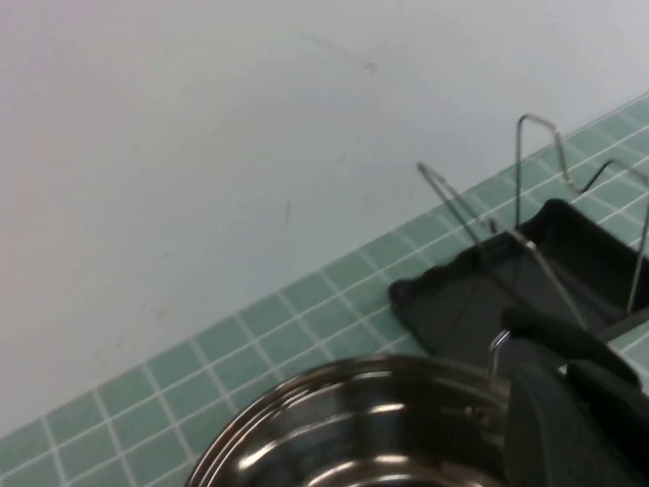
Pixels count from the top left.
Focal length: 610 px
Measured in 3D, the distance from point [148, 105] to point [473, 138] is 35 centimeters.
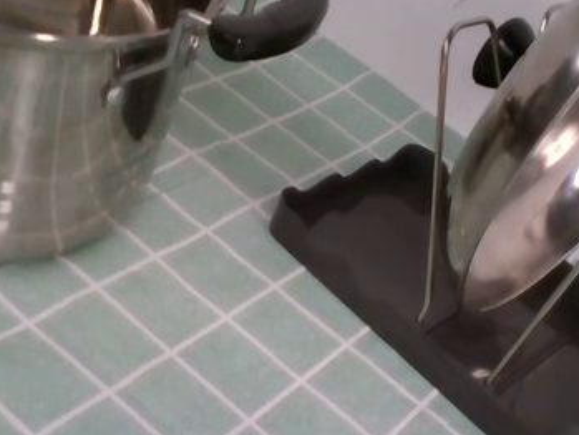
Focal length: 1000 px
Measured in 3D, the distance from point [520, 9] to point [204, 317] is 28 centimeters.
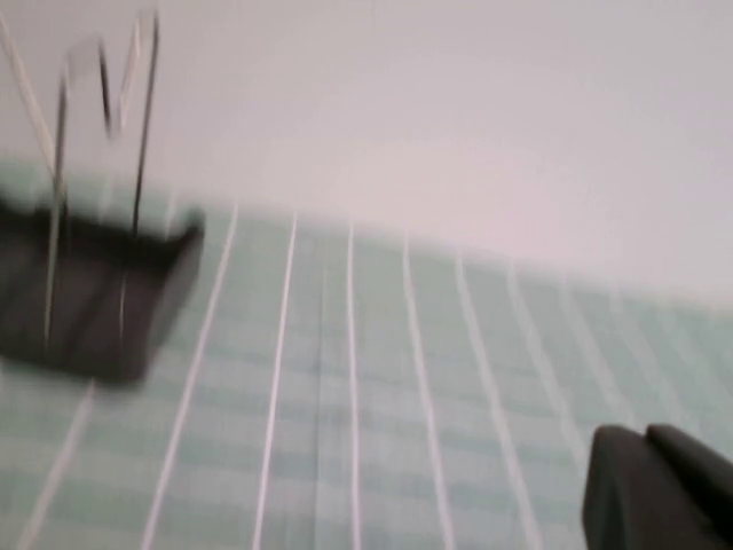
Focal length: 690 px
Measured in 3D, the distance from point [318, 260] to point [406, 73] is 16 centimeters.
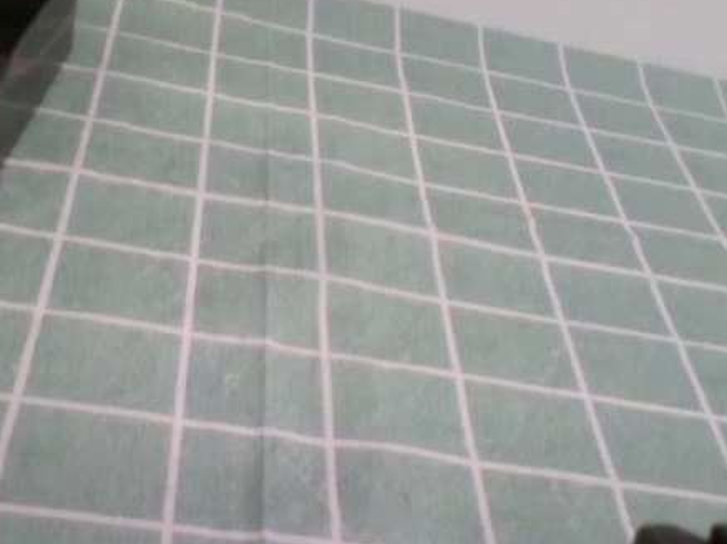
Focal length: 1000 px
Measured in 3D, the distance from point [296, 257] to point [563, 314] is 11 centimeters.
